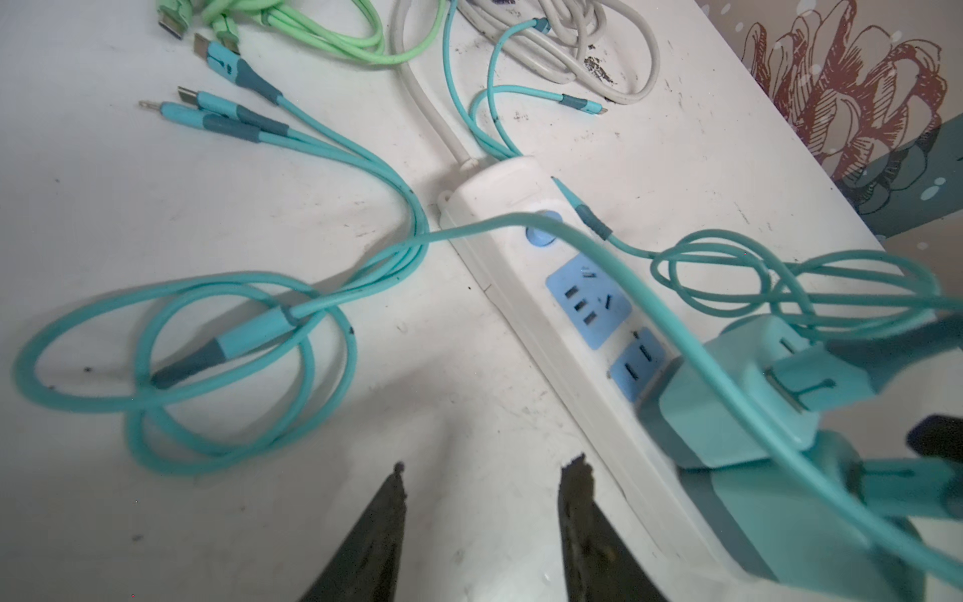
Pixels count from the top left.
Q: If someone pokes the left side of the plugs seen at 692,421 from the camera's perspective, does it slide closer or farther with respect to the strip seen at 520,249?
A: farther
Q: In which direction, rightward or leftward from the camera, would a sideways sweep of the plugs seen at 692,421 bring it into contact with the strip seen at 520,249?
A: leftward
